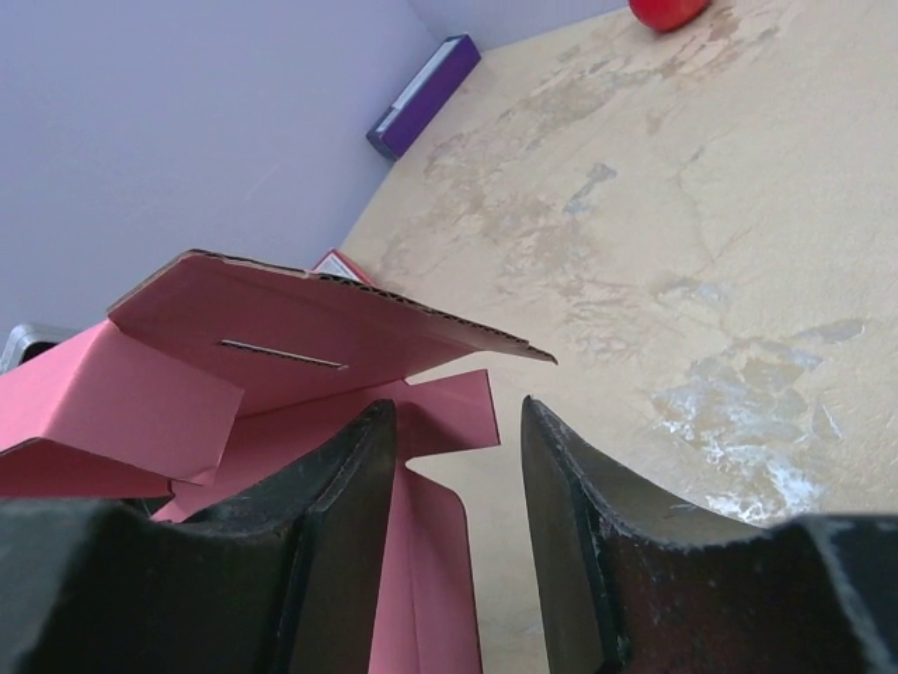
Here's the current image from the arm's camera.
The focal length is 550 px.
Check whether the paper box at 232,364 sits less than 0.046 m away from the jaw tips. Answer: No
